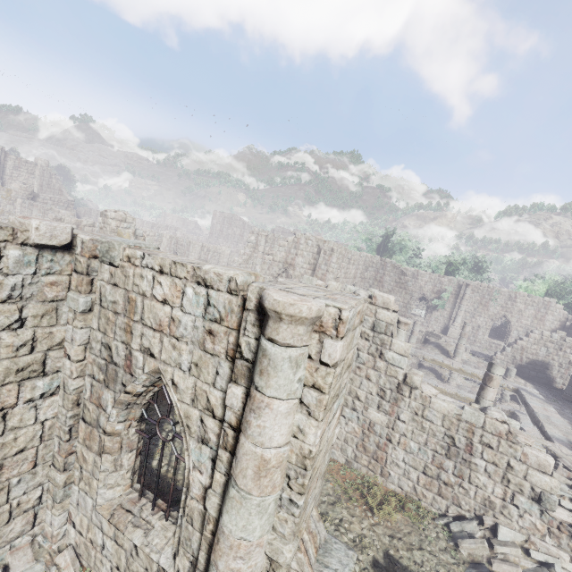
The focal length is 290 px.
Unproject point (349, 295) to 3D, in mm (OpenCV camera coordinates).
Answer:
(926, 136, 4145)

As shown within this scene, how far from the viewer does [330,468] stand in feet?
32.2

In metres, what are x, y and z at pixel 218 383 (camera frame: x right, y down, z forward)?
(-0.99, 1.43, 4.19)

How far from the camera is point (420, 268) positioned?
4166 cm

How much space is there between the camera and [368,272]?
2916 cm

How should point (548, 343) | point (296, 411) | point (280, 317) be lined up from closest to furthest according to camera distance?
1. point (280, 317)
2. point (296, 411)
3. point (548, 343)

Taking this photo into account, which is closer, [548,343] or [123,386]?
[123,386]

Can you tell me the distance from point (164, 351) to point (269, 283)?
2.24 m

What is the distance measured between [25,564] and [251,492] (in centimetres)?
577

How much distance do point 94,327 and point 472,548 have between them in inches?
424

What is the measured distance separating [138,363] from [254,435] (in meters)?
2.75

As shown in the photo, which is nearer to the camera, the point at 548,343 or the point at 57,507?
the point at 57,507

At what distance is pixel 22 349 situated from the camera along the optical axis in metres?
4.86

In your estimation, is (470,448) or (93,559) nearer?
(93,559)

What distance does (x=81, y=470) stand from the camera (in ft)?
18.8

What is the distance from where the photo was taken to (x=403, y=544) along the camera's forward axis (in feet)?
24.8

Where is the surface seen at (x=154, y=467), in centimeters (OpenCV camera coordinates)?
(-392, 541, 850)

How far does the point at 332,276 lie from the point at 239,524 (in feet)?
58.0

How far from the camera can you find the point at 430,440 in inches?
348

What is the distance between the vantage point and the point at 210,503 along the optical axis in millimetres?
4008

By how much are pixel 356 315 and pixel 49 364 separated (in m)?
5.62

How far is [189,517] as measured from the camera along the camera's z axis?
455 centimetres

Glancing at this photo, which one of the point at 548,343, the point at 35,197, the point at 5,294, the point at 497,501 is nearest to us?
the point at 5,294
